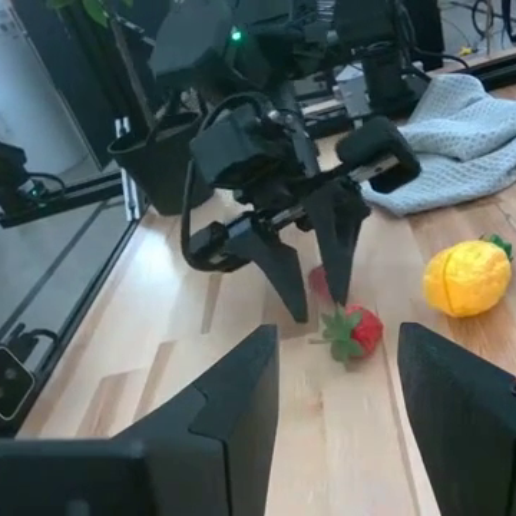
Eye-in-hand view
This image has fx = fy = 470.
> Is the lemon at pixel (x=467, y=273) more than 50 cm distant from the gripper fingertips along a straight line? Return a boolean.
false
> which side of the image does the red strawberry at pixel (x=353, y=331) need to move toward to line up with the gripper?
left
